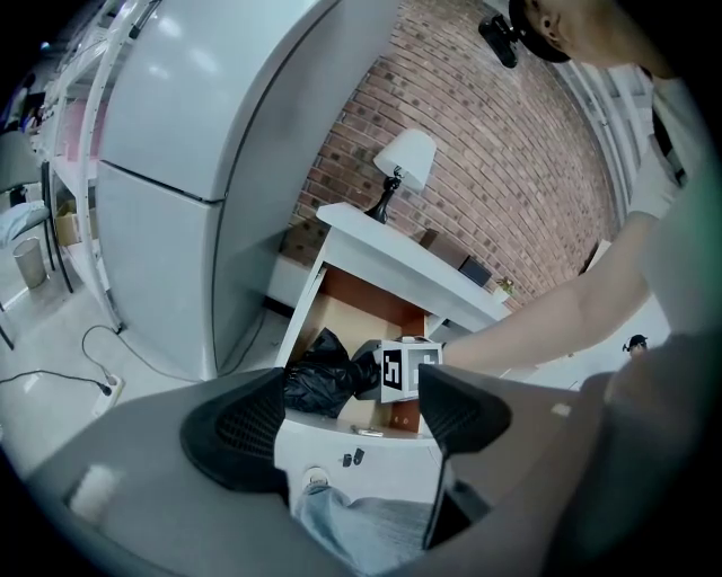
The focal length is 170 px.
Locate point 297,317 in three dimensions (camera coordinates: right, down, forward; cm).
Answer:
(-10.8, 5.5, 28.6)

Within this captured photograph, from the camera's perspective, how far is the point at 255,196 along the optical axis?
338mm

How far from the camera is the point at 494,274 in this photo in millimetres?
934

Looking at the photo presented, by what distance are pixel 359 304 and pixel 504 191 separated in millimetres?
1014

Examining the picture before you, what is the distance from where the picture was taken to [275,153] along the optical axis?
12.24 inches

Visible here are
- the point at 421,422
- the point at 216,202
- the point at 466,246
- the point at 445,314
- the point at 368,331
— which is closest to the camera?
the point at 216,202

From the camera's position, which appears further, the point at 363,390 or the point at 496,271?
the point at 496,271

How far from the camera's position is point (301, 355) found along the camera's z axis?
33.0 centimetres

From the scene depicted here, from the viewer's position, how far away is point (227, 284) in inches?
15.30

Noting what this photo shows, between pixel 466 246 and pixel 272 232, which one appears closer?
pixel 272 232

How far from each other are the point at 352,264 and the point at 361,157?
0.631 meters

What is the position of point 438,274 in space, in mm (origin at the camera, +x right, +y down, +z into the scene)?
(138, -21, 282)

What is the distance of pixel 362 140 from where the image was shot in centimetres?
61.5

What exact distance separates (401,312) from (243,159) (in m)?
0.495

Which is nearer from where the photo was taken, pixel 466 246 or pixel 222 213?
pixel 222 213

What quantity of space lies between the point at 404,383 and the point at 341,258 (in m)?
0.228

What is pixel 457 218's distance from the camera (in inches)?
30.76

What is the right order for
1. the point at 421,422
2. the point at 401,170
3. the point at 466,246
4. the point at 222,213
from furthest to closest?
the point at 466,246
the point at 401,170
the point at 421,422
the point at 222,213

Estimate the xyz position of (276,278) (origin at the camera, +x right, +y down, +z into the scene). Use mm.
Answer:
(-455, -40, 891)

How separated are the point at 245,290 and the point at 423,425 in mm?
661

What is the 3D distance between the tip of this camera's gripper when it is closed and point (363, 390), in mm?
263

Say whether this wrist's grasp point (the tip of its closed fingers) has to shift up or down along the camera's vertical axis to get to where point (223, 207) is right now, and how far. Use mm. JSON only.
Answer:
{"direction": "up", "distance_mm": 194}

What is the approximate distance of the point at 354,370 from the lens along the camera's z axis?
315 millimetres

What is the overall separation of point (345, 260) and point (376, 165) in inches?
21.28

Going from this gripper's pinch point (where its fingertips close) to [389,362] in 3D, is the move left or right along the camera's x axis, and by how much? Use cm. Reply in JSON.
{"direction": "right", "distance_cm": 3.8}

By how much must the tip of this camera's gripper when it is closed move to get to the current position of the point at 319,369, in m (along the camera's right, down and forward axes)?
(-0.078, 0.096, 0.175)

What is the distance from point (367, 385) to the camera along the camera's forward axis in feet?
1.028
